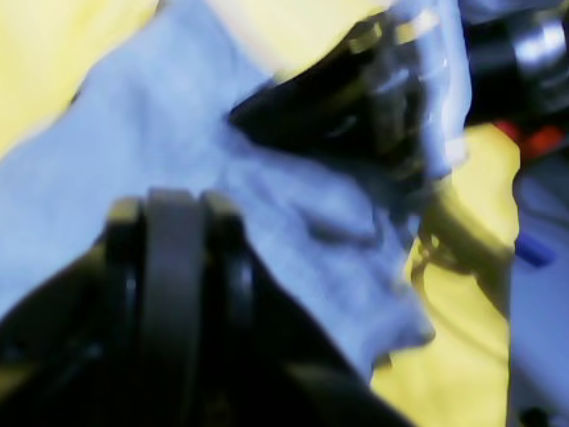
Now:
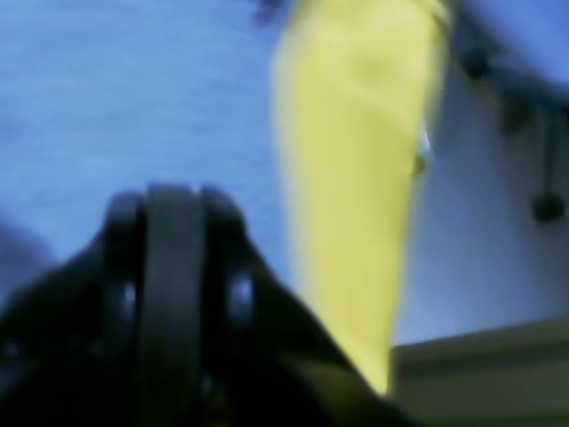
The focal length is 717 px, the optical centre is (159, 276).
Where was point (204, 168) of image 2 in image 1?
out of view
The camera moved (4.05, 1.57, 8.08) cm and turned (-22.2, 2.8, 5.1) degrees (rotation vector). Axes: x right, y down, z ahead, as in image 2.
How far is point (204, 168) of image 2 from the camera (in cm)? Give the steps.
In image 1: out of view, so can't triangulate
Depth by eye ≈ 22.3 cm
